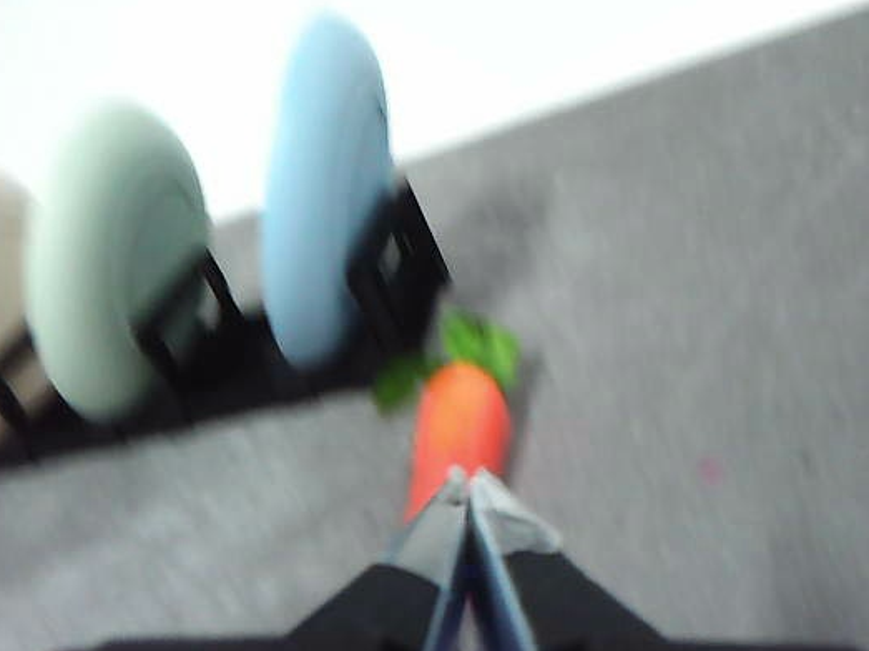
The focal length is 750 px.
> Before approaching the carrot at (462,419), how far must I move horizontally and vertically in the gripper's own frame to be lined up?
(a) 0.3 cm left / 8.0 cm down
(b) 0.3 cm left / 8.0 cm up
a
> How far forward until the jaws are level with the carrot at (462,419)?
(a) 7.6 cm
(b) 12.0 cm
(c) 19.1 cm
c
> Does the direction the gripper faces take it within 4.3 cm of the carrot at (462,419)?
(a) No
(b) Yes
a
